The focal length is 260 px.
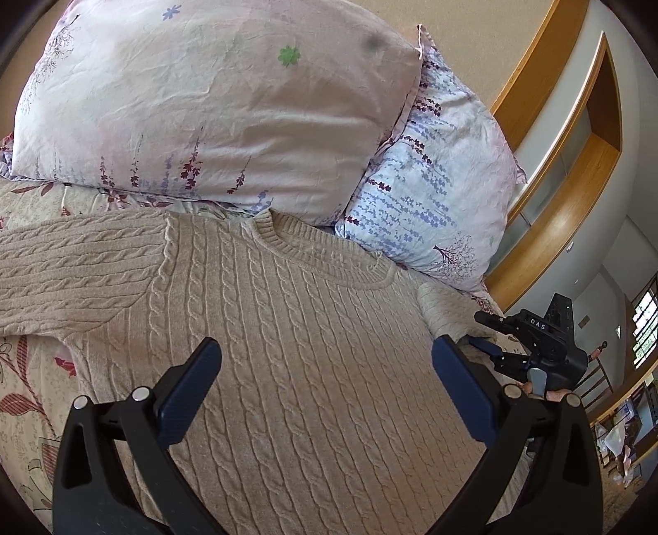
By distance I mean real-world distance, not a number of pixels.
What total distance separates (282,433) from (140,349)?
0.345 feet

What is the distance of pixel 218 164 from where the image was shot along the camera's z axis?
9.03 inches

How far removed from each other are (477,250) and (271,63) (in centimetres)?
46.4

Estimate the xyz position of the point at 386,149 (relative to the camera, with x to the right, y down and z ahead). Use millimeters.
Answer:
(89, -182, 358)

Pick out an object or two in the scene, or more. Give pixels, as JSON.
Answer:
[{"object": "beige cable-knit sweater", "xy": [312, 371]}, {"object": "floral bed", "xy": [27, 396]}]

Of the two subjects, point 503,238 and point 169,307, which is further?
point 503,238

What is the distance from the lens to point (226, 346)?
0.539 ft

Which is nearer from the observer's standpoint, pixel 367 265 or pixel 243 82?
pixel 243 82

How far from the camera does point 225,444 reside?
113 mm

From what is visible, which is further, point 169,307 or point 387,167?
point 387,167

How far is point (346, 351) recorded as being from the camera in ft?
0.729

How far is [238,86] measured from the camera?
0.589ft

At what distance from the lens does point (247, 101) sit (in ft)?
0.637

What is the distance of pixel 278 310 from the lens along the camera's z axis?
21.8 cm

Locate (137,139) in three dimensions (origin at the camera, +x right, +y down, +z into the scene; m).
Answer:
(-0.179, -0.121, 0.166)

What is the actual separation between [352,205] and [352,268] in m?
0.099

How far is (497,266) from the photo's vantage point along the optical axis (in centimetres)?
153.5

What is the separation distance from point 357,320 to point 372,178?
0.213 metres
